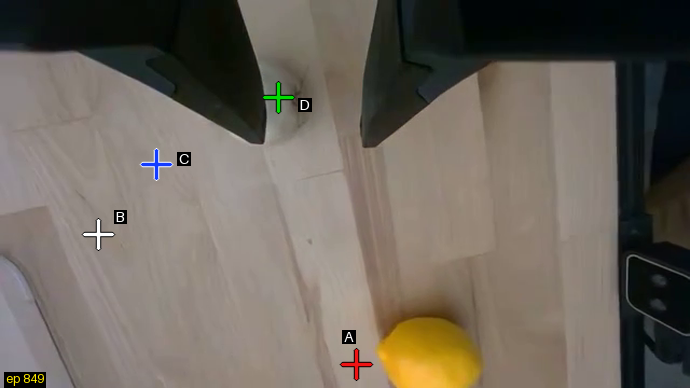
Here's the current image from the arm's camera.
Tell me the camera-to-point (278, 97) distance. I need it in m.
I'd estimate 0.215 meters.
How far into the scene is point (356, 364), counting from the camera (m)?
0.258 meters.
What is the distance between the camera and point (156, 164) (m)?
Its depth is about 0.217 meters.
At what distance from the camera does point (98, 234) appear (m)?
The camera is 0.223 meters from point (98, 234).
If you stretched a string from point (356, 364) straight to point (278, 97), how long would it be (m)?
It comes to 0.197 meters.
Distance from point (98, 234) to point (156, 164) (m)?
Somewhere around 0.061 meters.
